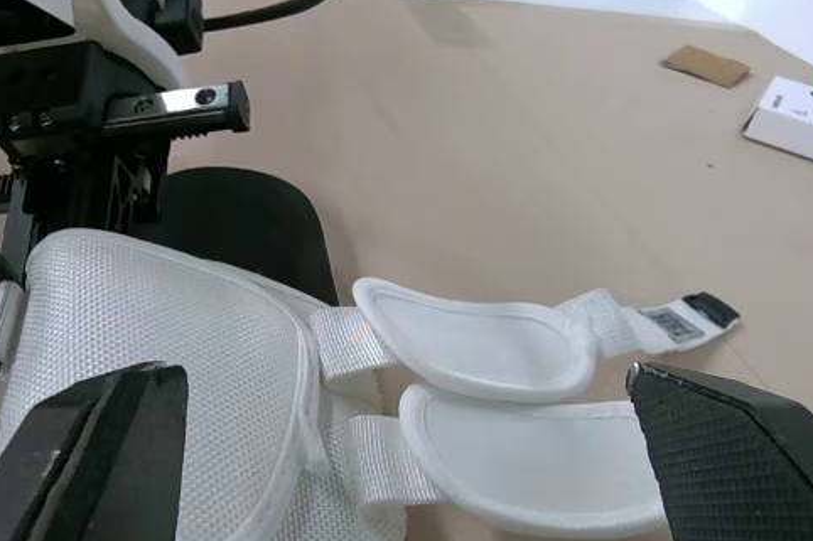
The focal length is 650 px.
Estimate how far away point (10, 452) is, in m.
0.066
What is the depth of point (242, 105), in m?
0.196
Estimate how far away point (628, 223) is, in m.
0.372
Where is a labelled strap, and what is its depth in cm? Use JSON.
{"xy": [383, 474], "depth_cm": 16.0}
